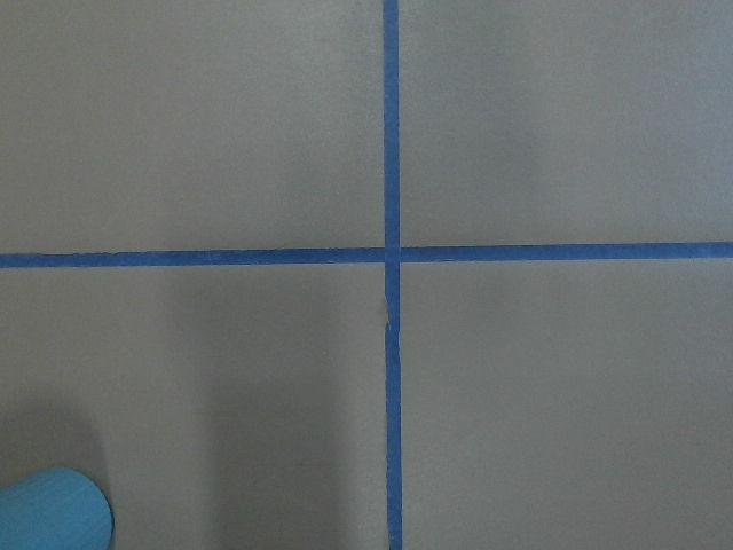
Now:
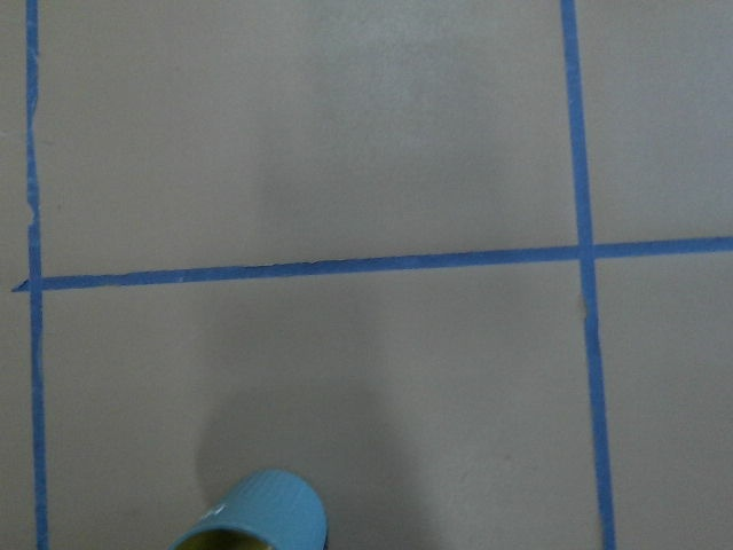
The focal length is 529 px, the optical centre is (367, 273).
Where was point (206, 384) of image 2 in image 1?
out of view
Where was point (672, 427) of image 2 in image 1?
[468, 441]
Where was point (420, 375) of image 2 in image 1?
[217, 374]
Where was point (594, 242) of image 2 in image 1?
[401, 244]
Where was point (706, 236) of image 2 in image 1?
[514, 245]
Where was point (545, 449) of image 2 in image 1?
[338, 457]
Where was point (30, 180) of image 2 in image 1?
out of view
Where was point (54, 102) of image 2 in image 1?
out of view
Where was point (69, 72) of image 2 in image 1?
out of view
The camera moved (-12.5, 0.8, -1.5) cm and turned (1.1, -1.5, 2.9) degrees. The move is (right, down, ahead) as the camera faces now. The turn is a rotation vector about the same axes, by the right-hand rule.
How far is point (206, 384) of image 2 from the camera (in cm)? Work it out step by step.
In image 1: out of view, so can't triangulate
Depth ≈ 38.3 cm
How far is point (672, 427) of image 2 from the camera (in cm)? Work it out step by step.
In image 1: (468, 441)
Lens distortion: small
Without the rotation = (468, 441) rotated by (-1.1, 1.5, -2.9) degrees = (492, 447)
Disparity in x = 492 - 672 = -180 px
Pixels from centre = 492 - 367 = 125 px
Depth = (focal length * move right - pixels from centre * move ahead) / disparity = (529 * (-12.5) - 125 * (-1.5)) / (-180) = (-6612.5 - (-187.5)) / (-180) = -6425 / (-180) = 35.7 cm
